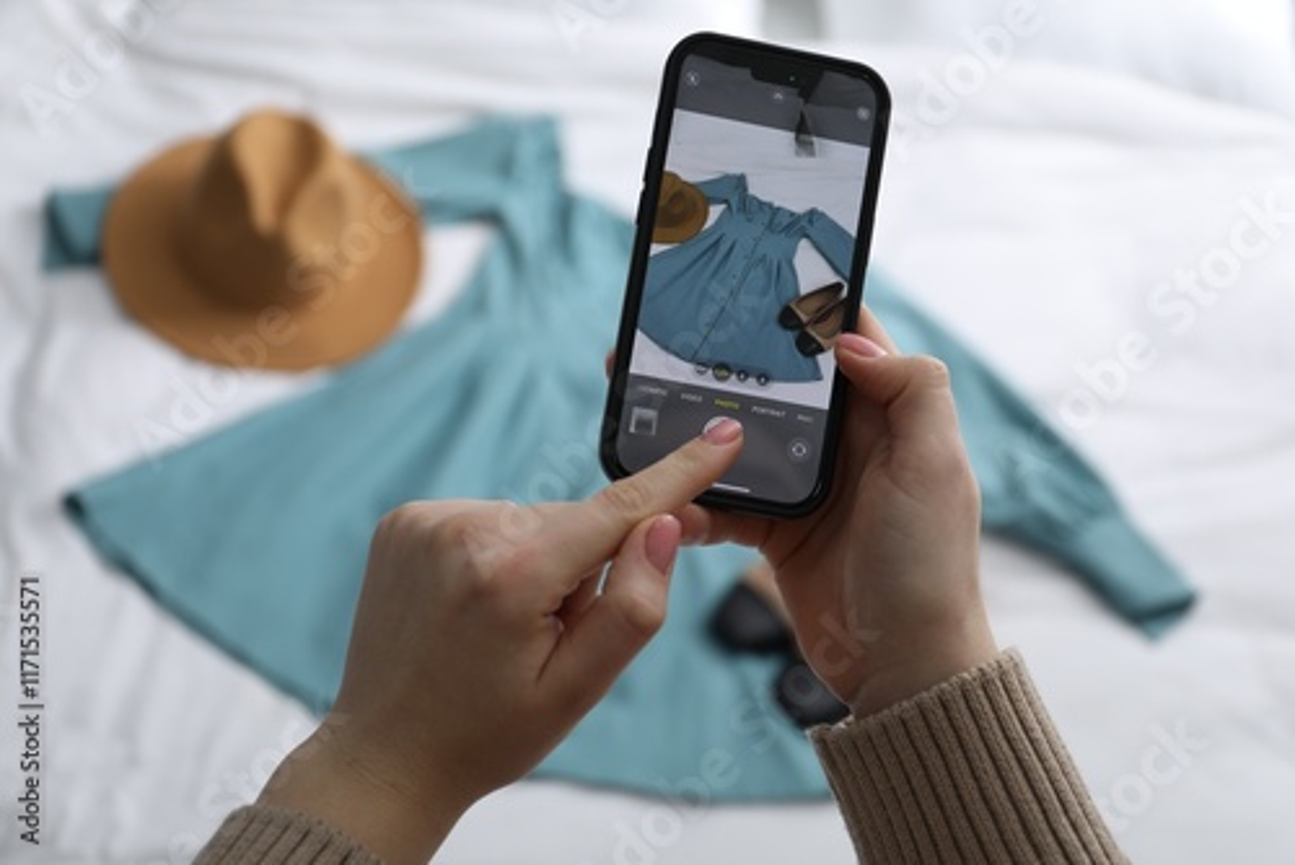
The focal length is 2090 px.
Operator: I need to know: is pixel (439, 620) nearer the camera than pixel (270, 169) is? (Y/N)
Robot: Y
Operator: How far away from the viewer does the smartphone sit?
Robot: Roughly 64.9 centimetres.
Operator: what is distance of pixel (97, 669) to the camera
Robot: Approximately 82.9 centimetres.
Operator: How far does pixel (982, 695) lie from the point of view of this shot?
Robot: Somewhere near 60.7 centimetres.
